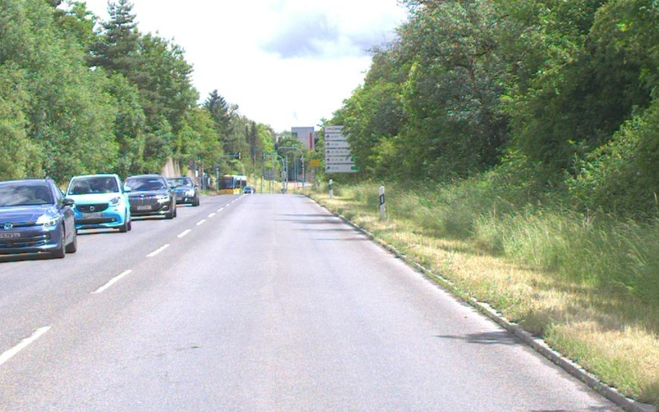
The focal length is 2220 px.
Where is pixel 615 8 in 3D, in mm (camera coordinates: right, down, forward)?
(6216, -4265, 48135)

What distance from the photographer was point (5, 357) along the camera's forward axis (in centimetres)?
1758

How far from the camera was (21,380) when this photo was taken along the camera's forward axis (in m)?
15.7

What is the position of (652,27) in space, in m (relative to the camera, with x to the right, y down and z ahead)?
(6.02, -3.31, 41.35)

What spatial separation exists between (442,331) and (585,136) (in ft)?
93.2

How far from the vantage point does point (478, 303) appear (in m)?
25.3

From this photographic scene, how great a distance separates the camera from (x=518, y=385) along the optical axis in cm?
1577

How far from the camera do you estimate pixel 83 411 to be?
13.9 meters

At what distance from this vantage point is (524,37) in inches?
2133

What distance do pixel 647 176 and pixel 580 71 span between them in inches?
375

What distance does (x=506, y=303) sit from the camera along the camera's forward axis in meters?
23.7

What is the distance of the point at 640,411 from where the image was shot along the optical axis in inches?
549

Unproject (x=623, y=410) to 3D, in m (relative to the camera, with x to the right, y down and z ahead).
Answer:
(1.89, 1.31, 14.27)

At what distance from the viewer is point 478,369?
668 inches

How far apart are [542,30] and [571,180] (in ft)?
13.4
